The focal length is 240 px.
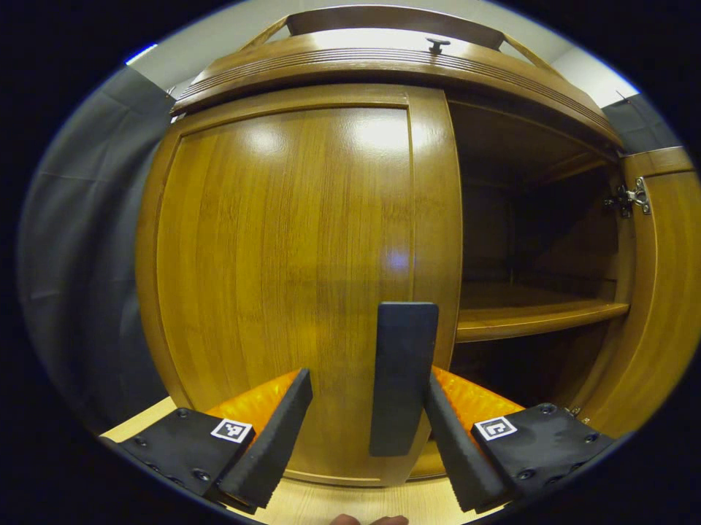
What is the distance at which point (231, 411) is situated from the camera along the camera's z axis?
7.9cm

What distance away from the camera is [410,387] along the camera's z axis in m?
0.12

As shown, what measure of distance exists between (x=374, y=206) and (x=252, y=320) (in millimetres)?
132

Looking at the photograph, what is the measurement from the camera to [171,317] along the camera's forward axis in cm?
17.0

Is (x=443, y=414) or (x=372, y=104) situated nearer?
(x=443, y=414)

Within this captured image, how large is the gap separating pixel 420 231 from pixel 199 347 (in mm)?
220

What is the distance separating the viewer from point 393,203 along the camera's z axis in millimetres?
150

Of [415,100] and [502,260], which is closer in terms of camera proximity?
[415,100]

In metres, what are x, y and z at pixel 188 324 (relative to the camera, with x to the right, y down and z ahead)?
(-0.149, 0.063, 0.169)

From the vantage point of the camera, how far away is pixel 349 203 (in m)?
0.15

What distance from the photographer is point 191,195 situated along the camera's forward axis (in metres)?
0.16

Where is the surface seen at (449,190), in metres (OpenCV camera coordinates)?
(0.068, -0.057, 0.145)

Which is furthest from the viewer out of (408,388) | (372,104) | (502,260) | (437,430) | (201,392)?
(502,260)

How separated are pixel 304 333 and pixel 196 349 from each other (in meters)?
0.12

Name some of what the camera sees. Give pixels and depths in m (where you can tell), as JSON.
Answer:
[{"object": "bare shelf", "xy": [538, 310]}, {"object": "hinge", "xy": [629, 198]}, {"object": "dark upright handle", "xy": [401, 375], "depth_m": 0.117}]

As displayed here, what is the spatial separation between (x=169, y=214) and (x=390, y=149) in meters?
0.20

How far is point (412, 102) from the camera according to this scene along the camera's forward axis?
0.447 feet

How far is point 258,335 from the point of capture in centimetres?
16.5
